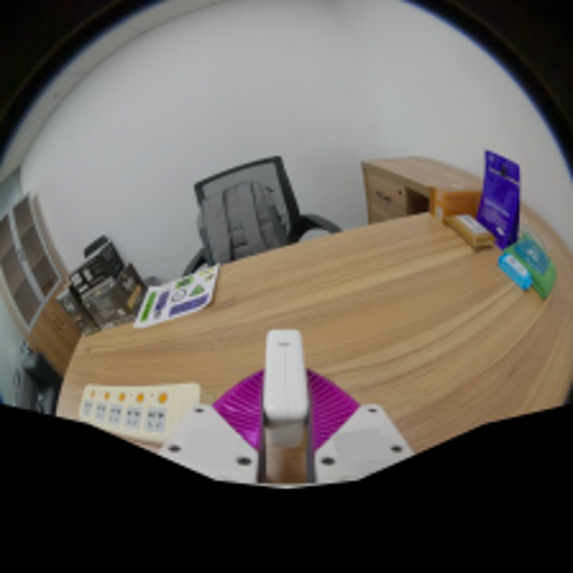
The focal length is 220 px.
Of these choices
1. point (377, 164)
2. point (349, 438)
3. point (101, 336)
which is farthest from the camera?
point (377, 164)

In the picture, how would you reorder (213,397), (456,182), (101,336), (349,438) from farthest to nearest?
1. (456,182)
2. (101,336)
3. (213,397)
4. (349,438)

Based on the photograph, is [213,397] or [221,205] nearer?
[213,397]

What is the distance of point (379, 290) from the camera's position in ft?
0.989

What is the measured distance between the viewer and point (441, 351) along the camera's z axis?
0.201 metres

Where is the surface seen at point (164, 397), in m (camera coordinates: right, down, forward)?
(-0.139, 0.128, 0.204)

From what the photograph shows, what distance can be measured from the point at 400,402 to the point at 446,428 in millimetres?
63

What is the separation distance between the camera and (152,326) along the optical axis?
368 millimetres

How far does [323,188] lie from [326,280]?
51.90 inches

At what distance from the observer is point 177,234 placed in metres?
1.478

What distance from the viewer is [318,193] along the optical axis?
1480 mm

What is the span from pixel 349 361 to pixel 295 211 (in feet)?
2.625

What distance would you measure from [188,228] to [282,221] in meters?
0.886

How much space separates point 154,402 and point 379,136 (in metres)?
1.817

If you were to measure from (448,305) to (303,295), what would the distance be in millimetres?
215

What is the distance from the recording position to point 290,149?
4.186 feet

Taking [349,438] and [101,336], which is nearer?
[349,438]

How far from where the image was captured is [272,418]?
0.101 meters

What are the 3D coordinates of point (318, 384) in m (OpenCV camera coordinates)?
(0.018, 0.058, 0.121)

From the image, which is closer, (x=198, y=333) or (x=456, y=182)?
(x=198, y=333)

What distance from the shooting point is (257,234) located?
798 mm

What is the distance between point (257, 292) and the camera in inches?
14.47

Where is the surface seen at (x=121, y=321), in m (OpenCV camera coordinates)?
(-0.363, 0.078, 0.387)
